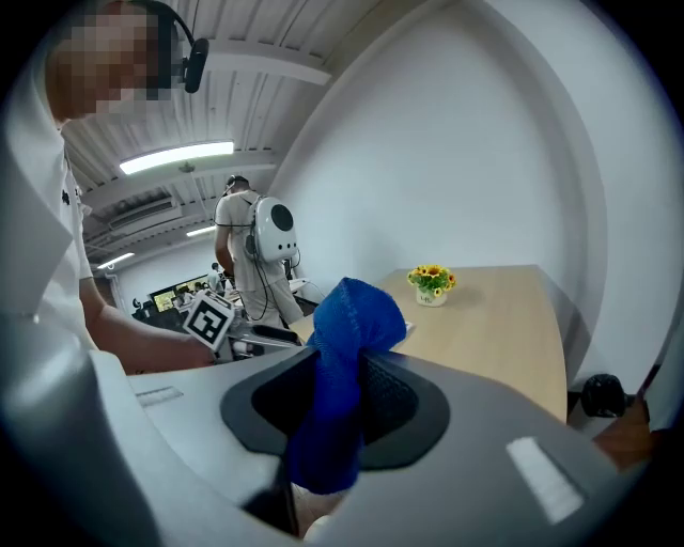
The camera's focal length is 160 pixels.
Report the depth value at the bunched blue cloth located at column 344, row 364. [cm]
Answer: approx. 9.4 centimeters
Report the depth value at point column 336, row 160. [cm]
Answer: approx. 137.1 centimeters
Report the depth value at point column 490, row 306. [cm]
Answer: approx. 43.6 centimeters
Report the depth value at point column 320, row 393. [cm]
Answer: approx. 9.1 centimeters
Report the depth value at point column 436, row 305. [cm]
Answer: approx. 57.1 centimeters
